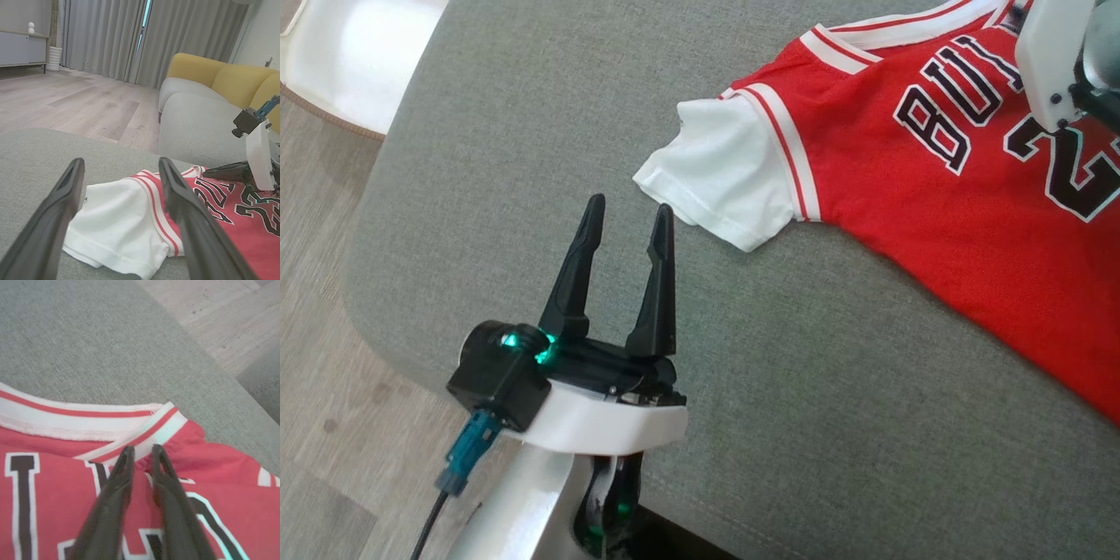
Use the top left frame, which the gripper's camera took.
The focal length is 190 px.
### So how far away from us is the surface at <248, 99> in this picture? Round it.
About 1.6 m from the camera.

### Next, the distance between the surface at <223, 184> and the surface at <172, 35>. Round it.
Just about 3.4 m.

### distance camera the surface at <139, 110>
Round it.
It's roughly 2.0 m from the lens.

### i need the depth for the surface at <212, 106>
Round it.
About 1.1 m.

